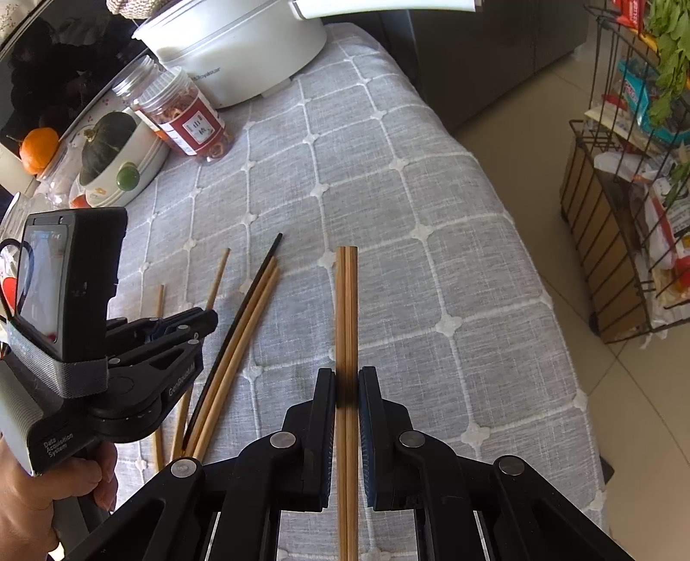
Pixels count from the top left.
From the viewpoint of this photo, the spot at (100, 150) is 29.7 cm away.
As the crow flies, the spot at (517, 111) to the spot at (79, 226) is 83.6 cm.
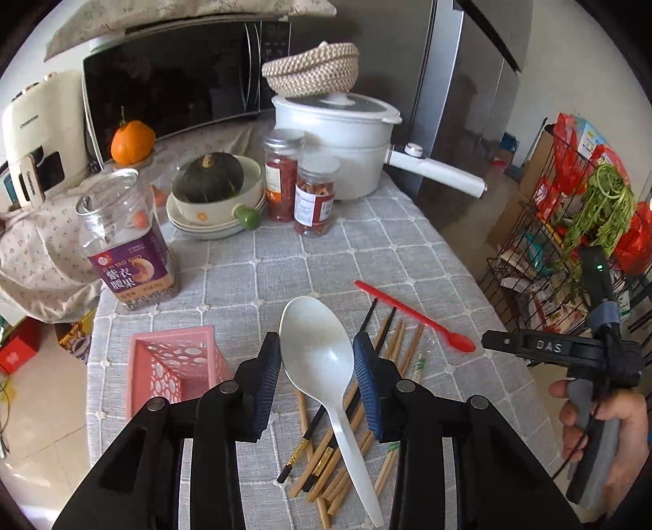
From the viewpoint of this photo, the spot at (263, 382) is 8.7 cm away.
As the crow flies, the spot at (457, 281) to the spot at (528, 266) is 25.9 cm.
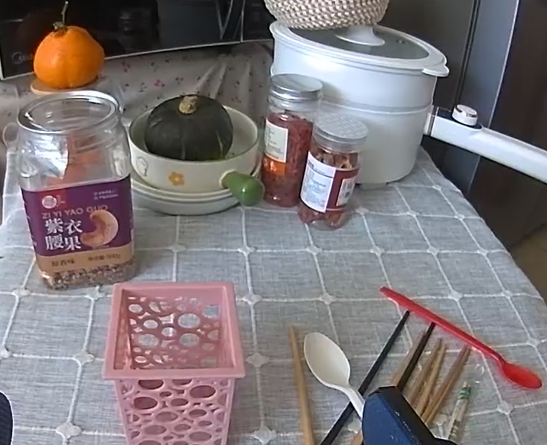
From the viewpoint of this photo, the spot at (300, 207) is 54.4 cm away.
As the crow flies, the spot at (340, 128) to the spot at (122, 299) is 30.2 cm.
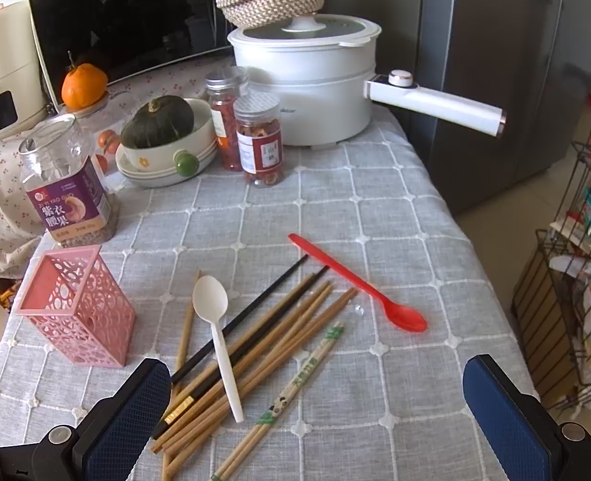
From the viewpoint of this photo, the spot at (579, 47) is 66.0 cm away.
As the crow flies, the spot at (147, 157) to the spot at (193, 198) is 9.0 cm.
